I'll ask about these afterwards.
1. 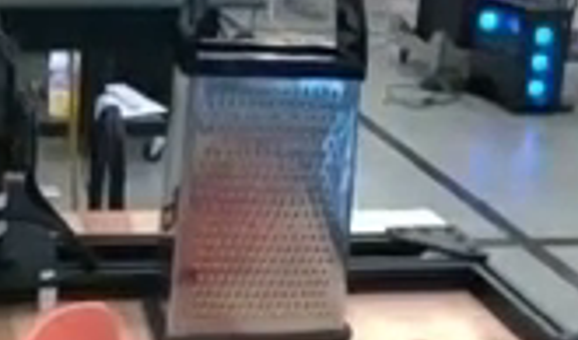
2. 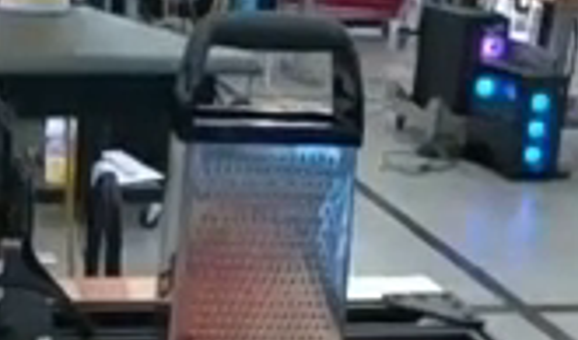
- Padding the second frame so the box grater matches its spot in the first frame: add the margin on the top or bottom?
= bottom
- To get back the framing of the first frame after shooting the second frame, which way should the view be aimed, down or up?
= down
